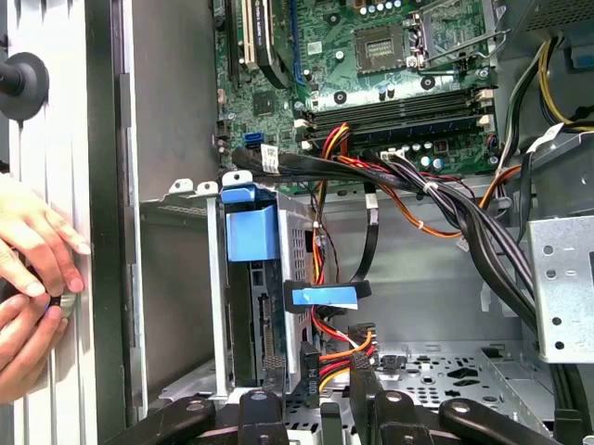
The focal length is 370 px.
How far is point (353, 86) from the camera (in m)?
0.327
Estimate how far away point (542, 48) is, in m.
0.280
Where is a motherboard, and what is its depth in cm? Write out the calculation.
Location: (399, 69)
Endpoints: (218, 87), (494, 87)
Size in the image = 494 - 218 = 276 px
True size ≈ 24.5 cm
Depth = focal length × true size / size in the image = 370 × 24.5 / 276 = 32.8 cm
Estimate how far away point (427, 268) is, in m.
0.320
